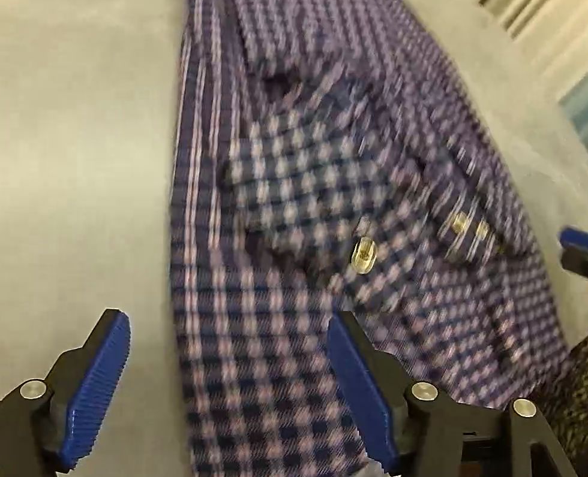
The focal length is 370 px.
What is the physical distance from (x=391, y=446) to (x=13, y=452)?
7.3 cm

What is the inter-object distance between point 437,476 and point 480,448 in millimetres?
24

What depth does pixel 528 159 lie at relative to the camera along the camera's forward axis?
39.0 cm

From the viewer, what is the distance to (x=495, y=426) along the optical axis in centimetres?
7.1

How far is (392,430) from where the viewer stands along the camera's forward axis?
0.229 feet

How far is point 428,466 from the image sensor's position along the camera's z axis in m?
0.056

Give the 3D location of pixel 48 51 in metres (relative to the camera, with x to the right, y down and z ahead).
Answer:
(-0.161, -0.127, 0.188)

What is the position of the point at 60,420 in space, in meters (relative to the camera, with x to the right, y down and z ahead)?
(-0.045, 0.038, 0.058)

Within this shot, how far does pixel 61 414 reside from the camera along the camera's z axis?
5.9cm

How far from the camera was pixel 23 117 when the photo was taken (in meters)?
0.164

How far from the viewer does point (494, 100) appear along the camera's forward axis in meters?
0.412

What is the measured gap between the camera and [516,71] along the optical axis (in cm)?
54.2

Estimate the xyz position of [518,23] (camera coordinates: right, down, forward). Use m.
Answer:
(1.320, -1.140, 1.545)

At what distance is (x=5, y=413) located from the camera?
2.08 inches
